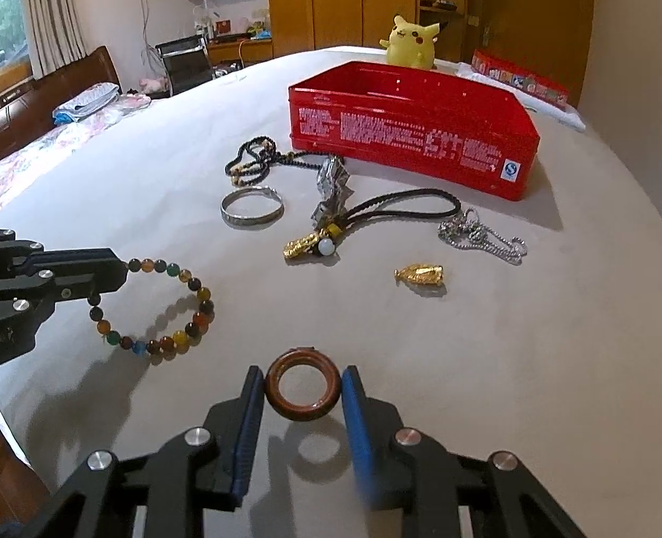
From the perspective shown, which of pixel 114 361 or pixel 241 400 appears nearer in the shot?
pixel 241 400

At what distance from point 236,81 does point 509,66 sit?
2.163 ft

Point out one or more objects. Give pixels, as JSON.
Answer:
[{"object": "brown ring", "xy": [302, 386]}]

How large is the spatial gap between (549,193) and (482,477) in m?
0.34

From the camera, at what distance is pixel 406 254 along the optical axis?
0.701 ft

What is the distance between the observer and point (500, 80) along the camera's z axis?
64.2cm

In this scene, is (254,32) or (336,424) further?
(254,32)

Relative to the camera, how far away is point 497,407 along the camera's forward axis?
137 mm

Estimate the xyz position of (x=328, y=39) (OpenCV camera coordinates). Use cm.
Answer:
(2.3, -169.0, 196.9)

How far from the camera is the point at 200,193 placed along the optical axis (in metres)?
0.27

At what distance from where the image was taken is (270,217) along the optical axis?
0.772 ft

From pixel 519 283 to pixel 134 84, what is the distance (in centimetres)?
322.7

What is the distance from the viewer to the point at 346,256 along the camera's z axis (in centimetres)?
21.0

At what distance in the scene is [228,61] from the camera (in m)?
2.18

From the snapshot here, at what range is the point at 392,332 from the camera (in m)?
0.17

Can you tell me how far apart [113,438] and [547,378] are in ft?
0.76

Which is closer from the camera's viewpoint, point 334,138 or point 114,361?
point 114,361

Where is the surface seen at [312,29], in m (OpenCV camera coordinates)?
(-0.089, -1.786, 1.945)
